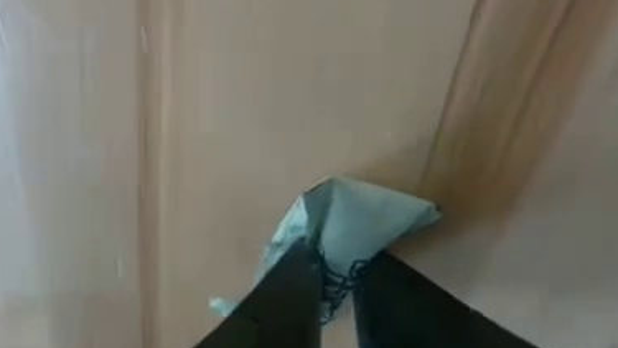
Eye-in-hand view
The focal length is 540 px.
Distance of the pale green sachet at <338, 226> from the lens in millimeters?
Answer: About 99 mm.
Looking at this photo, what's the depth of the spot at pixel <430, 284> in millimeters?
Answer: About 84 mm.
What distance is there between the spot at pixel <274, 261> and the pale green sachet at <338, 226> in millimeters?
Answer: About 20 mm.
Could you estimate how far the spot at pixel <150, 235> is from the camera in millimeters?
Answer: About 119 mm.
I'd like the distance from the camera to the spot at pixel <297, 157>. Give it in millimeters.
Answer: About 100 mm.
